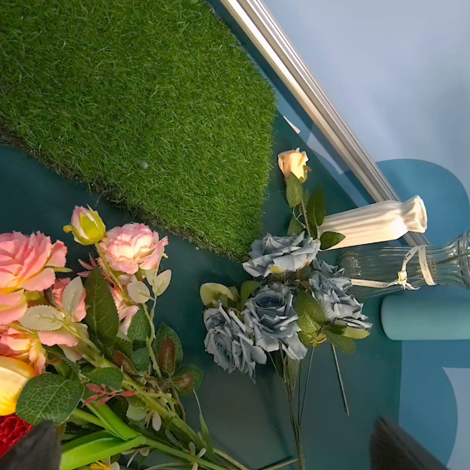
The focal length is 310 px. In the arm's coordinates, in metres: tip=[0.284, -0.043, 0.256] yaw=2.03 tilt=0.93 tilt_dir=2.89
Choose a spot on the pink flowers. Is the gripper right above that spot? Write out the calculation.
Pink flowers: pixel (5, 273)
Where the gripper would land: (54, 355)
Gap right in the image ≈ -0.040 m
Gap up in the image ≈ 0.053 m
Image right, in the arm's axes = (cos(yaw), sin(yaw)) = (cos(2.03), sin(2.03)) = (-0.443, 0.896)
Image up, in the arm's axes = (-sin(yaw), cos(yaw)) = (-0.896, -0.443)
Move = gap right × image right + gap up × image up = -0.040 × (-0.443, 0.896) + 0.053 × (-0.896, -0.443) = (-0.030, -0.059) m
Target = tip + move = (0.284, -0.043) + (-0.030, -0.059) = (0.254, -0.102) m
Distance to move = √((-0.030)² + (-0.059)²) = 0.066 m
Lined up (within 0.02 m)? 0.066 ≥ 0.02, so no
